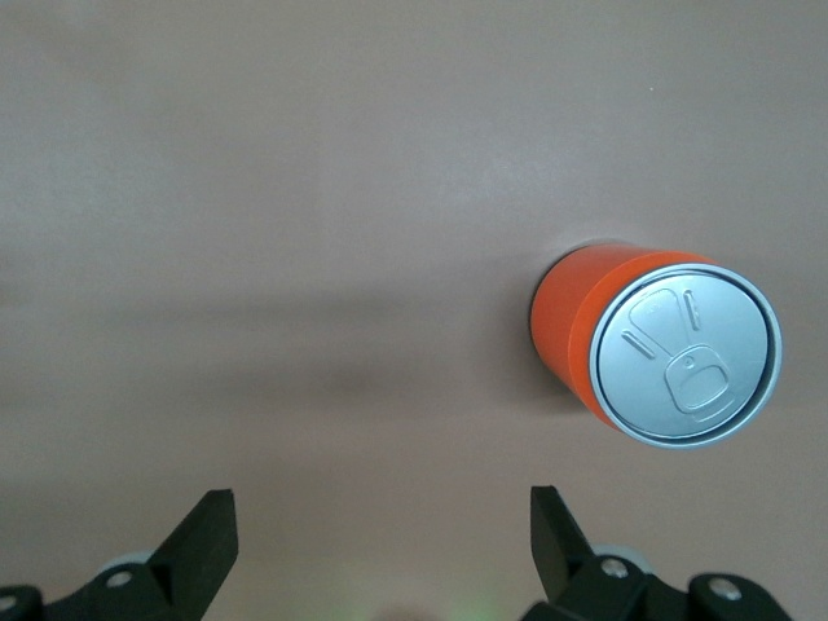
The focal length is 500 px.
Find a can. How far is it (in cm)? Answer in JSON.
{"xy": [663, 339], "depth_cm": 42.7}
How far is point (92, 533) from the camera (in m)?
0.70
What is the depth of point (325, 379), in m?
0.65
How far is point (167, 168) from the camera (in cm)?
60.9
